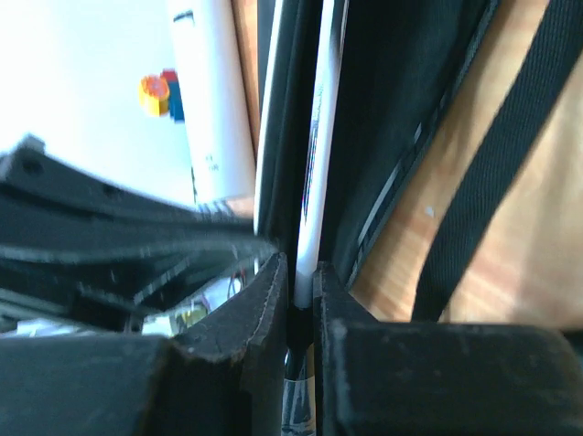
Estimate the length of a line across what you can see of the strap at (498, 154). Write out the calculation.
Real span ≈ 1.8 cm
Edges: (482, 145), (520, 166)
Apparent span = √((520 - 482)² + (166 - 145)²) = 43 px
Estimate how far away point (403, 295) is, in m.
0.230
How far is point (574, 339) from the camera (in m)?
0.121
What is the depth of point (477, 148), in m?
0.164
